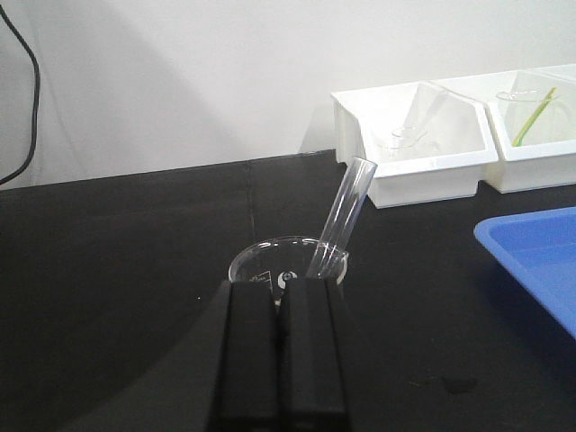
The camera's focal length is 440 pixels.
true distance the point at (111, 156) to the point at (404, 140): 50.0 cm.
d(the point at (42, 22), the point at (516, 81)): 75.1 cm.
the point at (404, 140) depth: 71.6 cm.
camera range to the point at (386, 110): 72.6 cm.
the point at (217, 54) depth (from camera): 73.2 cm.
